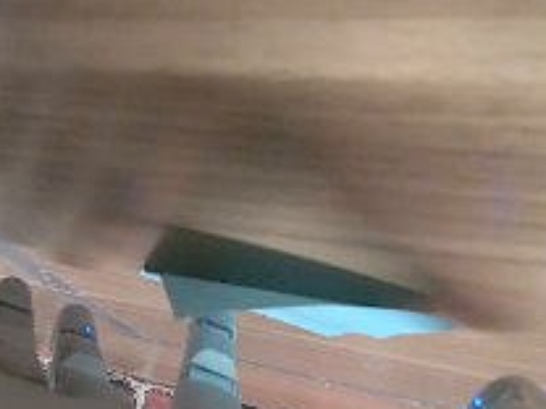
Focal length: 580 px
1. please estimate depth for the note at 290,284
In centimeters, please. Not visible? Then just say skip.
17.3 cm
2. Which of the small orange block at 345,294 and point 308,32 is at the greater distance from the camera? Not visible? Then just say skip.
skip
3. what is distance of point 326,184 to the camera
In centimeters, please.
11.4 cm
